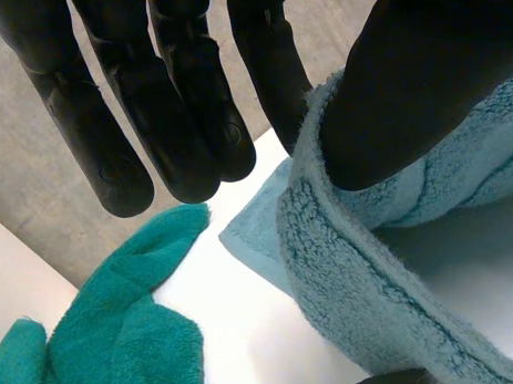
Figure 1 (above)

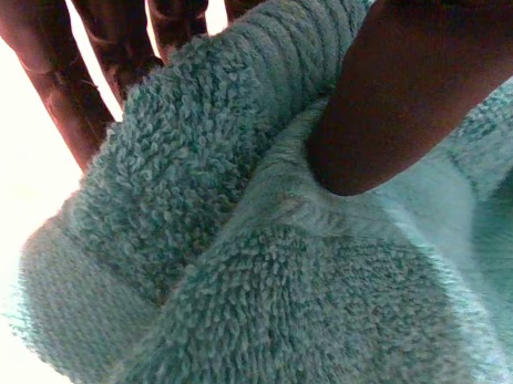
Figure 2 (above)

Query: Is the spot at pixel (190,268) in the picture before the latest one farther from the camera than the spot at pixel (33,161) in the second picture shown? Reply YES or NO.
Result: NO
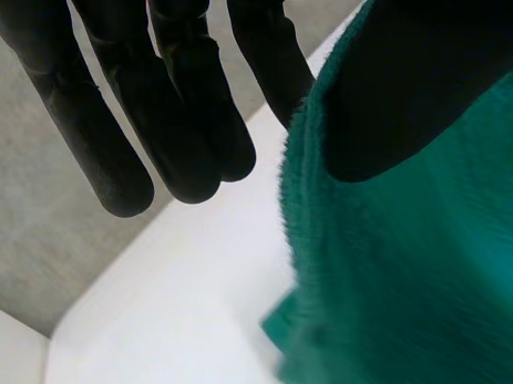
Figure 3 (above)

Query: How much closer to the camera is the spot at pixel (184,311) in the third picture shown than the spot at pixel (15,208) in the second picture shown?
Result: 195 mm
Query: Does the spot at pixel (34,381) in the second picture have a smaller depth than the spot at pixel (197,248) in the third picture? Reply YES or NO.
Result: NO
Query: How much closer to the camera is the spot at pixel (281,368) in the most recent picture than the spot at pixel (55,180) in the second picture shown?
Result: 350 mm
